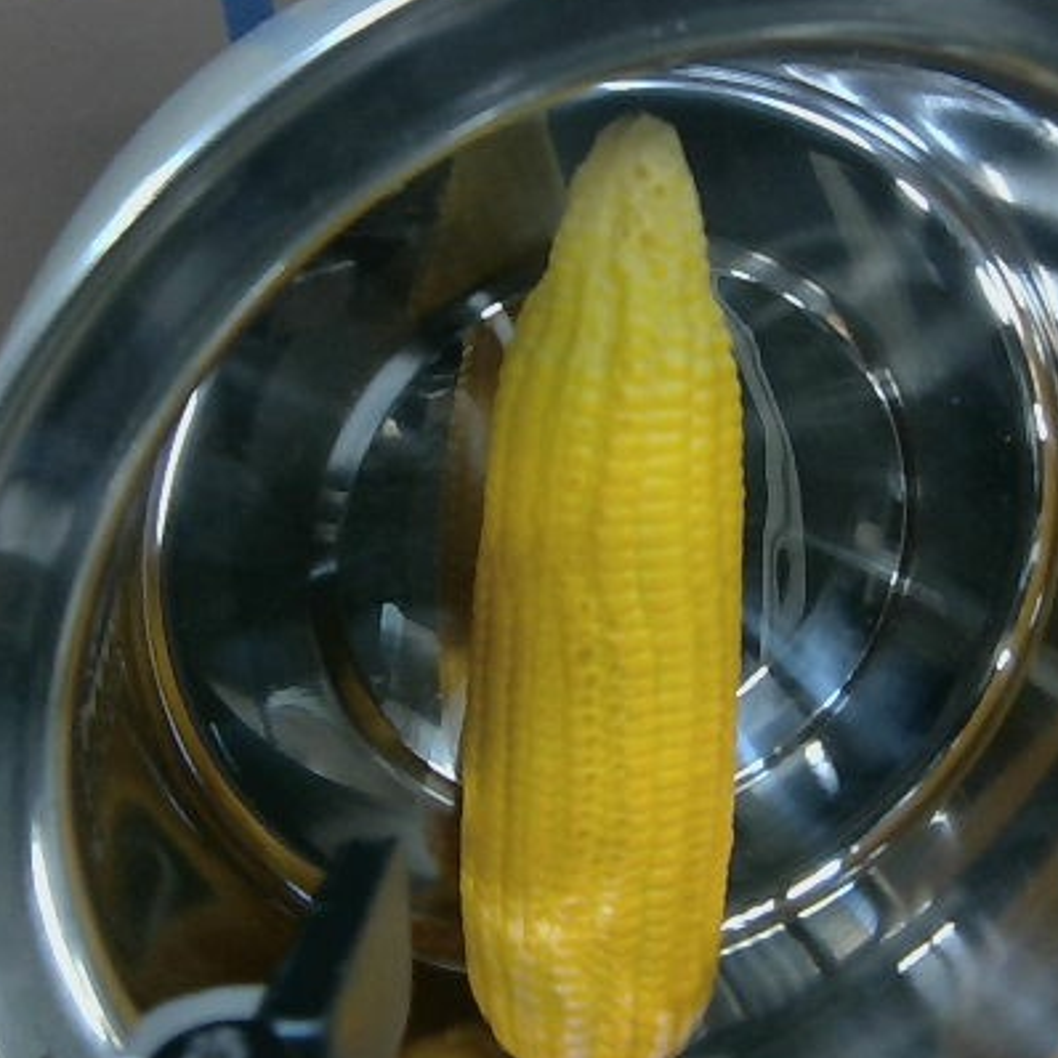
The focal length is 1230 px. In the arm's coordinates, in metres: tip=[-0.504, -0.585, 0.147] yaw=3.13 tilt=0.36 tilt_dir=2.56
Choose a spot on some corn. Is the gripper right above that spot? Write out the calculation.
Corn: at (599, 745)
Going straight down, the gripper lands at: (598, 668)
Gap right in the picture ≈ 0.000 m
Gap up in the picture ≈ -0.015 m
Picture right, in the arm's axes = (cos(yaw), sin(yaw)) = (cos(3.13), sin(3.13)) = (-1.000, 0.012)
Picture up, in the arm's axes = (-sin(yaw), cos(yaw)) = (-0.012, -1.000)
Move = gap right × picture right + gap up × picture up = 0.000 × (-1.000, 0.012) + (-0.015) × (-0.012, -1.000) = (0.000, 0.015) m
Goal = tip + move = (-0.504, -0.585) + (0.000, 0.015) = (-0.504, -0.570) m
Length of the move = √(0.000² + 0.015²) = 0.015 m
Lined up (within 0.02 m)? 0.015 < 0.02, so yes
